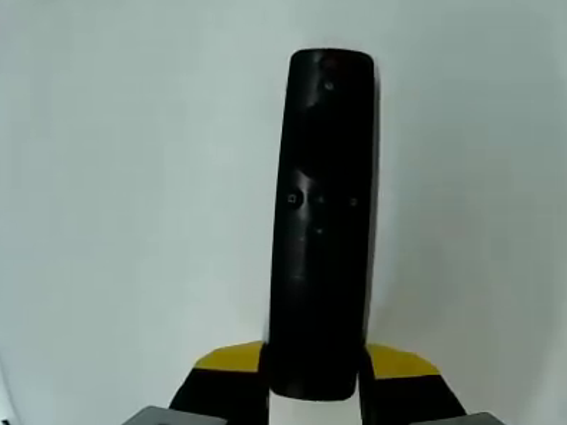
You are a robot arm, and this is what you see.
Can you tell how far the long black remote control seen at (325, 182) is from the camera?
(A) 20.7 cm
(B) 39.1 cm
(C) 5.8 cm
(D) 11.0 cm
D
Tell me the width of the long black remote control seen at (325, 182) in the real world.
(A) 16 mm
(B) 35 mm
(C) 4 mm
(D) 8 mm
B
